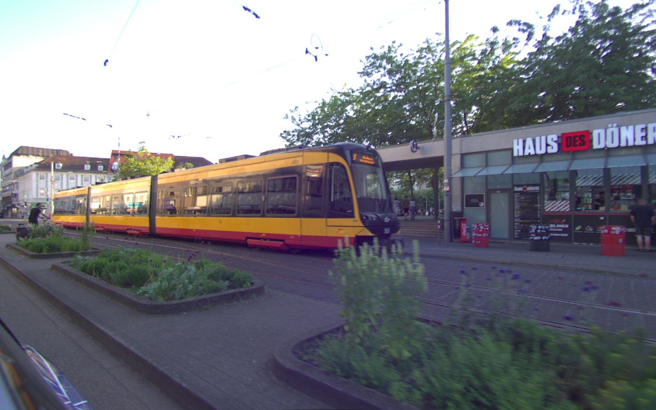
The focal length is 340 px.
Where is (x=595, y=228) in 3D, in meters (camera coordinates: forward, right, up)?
(12.57, 10.06, -0.87)

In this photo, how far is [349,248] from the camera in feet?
30.9

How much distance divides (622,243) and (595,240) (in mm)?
2786

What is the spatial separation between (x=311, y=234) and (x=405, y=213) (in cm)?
287

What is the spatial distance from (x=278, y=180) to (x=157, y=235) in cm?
946

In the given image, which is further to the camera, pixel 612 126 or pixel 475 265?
pixel 612 126

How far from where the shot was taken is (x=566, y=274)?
723 centimetres

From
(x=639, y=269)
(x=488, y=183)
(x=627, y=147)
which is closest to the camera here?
(x=639, y=269)

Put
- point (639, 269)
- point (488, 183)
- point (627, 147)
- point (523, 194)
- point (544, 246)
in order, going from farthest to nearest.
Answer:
point (488, 183) → point (523, 194) → point (627, 147) → point (544, 246) → point (639, 269)

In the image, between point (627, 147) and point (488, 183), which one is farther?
point (488, 183)

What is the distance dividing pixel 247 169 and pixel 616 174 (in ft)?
43.5

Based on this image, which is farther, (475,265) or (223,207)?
(223,207)

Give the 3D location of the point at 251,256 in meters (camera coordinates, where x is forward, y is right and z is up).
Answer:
(10.68, -2.23, -1.60)

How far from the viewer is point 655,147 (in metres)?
11.5

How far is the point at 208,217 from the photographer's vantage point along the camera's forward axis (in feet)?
46.0

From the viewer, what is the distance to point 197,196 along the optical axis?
735 inches

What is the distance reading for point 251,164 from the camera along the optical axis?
39.8 ft

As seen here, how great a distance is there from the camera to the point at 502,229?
48.1 ft

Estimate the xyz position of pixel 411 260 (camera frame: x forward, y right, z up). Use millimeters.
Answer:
(9493, 2480, -1528)

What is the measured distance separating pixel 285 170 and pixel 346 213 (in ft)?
9.08

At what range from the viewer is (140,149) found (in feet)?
146

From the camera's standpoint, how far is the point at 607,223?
1036 cm

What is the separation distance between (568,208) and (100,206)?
1104 inches
